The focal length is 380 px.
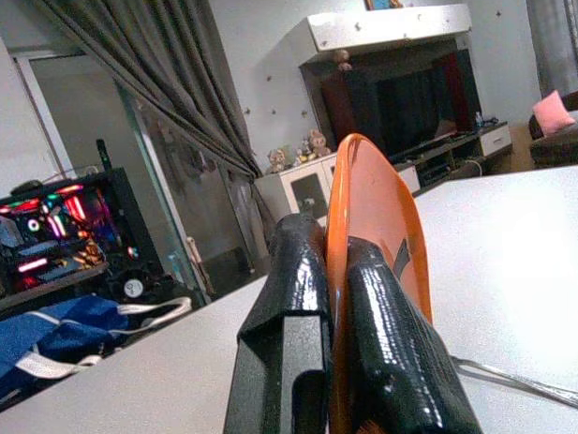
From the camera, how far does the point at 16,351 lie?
71.7cm

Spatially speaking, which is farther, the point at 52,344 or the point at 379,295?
the point at 52,344

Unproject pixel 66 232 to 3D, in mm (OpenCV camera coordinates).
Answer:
(-691, 50, 1185)

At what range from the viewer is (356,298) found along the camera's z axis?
0.221ft

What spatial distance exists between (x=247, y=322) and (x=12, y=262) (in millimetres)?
1291

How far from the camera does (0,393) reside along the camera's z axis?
2.259 feet

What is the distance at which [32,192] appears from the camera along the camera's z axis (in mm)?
1092

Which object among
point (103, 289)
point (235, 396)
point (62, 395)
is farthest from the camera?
point (103, 289)

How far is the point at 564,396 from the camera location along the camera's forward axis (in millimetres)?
315

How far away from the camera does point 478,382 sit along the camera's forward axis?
0.365 m

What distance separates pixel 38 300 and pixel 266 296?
1097 mm

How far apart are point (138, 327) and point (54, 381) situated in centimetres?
18.5

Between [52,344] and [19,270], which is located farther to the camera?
[19,270]

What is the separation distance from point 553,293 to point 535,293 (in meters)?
0.019

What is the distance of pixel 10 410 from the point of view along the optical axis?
0.627m

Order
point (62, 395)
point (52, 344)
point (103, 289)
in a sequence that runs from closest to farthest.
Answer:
point (62, 395), point (52, 344), point (103, 289)

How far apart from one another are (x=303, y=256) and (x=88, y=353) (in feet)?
2.891

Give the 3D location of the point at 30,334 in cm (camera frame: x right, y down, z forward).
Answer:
(-50.4, 22.8, 74.6)

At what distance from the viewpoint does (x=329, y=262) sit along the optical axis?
7.7 cm

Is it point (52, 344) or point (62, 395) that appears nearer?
point (62, 395)

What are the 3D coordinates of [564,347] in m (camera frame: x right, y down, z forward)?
(0.275, 0.130, 0.372)

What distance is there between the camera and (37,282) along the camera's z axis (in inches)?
44.58

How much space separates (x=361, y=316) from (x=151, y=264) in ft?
4.141
